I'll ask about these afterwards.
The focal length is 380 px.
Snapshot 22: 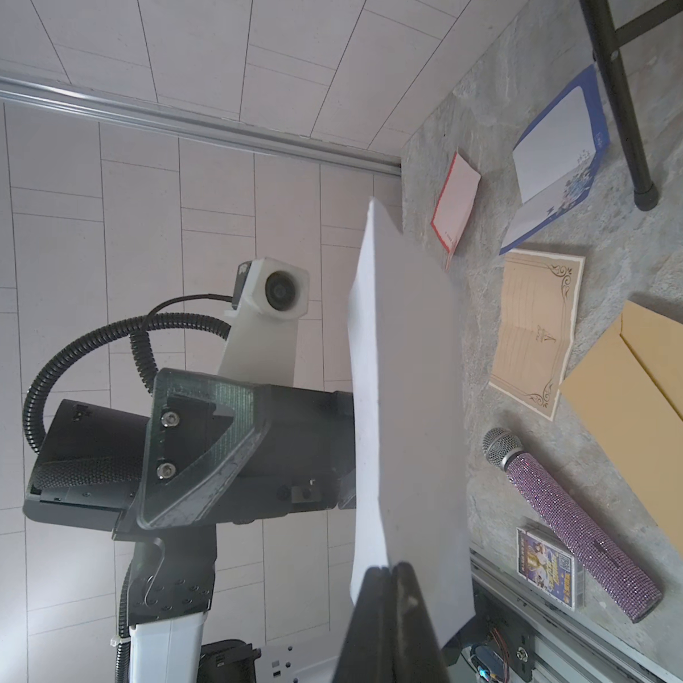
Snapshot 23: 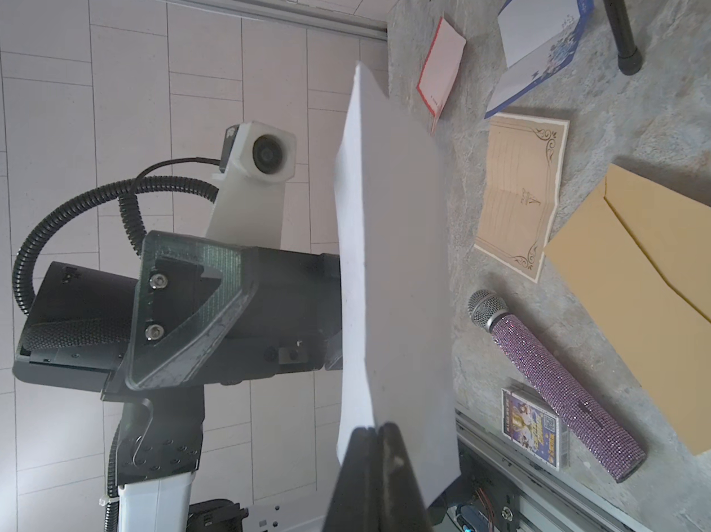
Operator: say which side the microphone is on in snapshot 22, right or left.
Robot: Right.
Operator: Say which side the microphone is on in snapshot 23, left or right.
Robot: Right.
